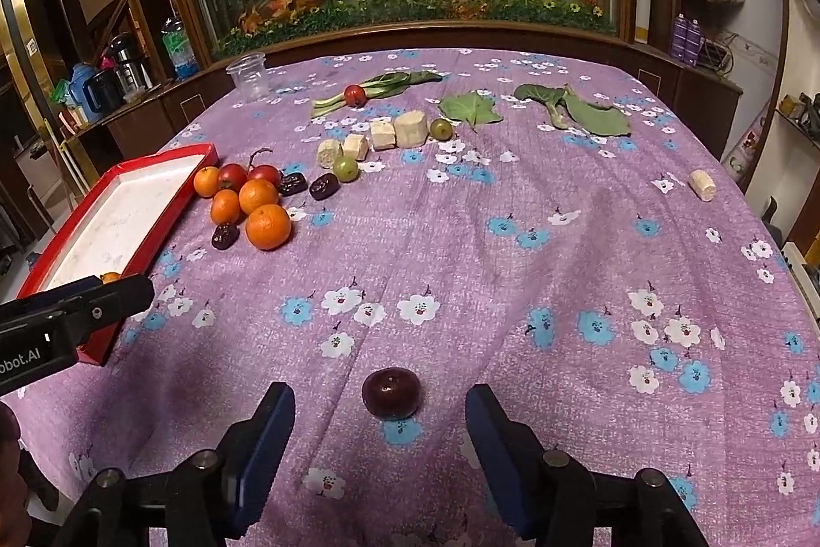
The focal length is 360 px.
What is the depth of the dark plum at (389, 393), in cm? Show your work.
Physical span ≈ 2.9 cm
Edges: (361, 393), (421, 393)
Span in the image = 421 - 361 = 60 px
Depth = focal length · physical span / span in the image = 360 · 2.9 / 60 = 17.4 cm
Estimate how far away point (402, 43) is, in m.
1.103
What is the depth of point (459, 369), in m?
0.185
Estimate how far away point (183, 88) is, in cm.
120.3
